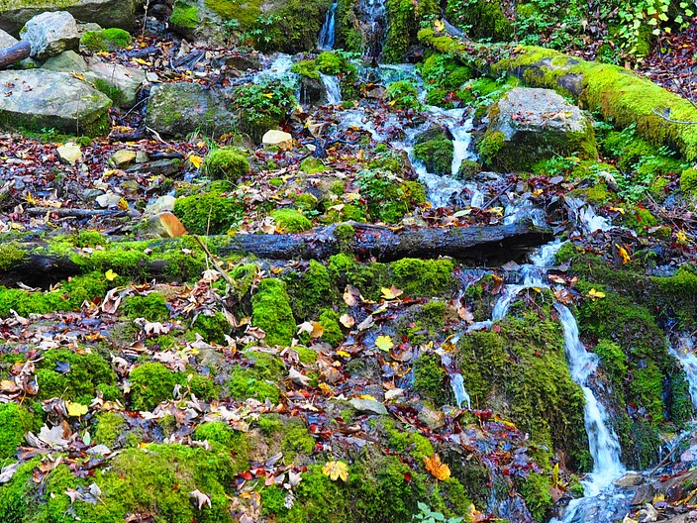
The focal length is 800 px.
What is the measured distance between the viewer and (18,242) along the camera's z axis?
610 cm

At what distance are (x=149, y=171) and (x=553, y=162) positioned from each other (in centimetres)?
442

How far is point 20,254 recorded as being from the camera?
5962 millimetres

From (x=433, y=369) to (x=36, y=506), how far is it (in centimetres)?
300

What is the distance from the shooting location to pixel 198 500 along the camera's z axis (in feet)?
14.3

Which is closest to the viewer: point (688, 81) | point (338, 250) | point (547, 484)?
point (547, 484)

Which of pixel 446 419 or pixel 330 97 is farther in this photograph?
pixel 330 97

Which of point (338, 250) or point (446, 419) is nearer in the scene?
point (446, 419)

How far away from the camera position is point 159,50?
11263 mm

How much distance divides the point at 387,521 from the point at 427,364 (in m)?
1.43

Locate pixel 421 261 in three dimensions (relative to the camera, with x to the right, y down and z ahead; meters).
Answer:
(0.62, 0.00, 6.86)

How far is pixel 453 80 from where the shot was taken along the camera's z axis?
1137cm

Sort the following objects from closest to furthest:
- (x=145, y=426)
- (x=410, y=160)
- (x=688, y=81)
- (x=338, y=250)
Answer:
(x=145, y=426) < (x=338, y=250) < (x=410, y=160) < (x=688, y=81)

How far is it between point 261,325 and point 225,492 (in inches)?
66.8

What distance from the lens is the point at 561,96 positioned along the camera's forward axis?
1024 centimetres

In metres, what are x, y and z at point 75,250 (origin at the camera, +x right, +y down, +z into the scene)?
(-2.16, -0.09, 6.19)

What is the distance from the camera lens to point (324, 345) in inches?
240

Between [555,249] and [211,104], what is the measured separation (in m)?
4.56

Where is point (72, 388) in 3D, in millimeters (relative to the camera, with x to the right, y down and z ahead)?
(-1766, 815, 4981)

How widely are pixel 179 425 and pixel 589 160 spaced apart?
602 centimetres

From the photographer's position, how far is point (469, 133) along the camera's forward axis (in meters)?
9.88

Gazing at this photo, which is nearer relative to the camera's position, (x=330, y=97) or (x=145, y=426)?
(x=145, y=426)

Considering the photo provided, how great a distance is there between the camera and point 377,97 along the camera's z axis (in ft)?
36.3
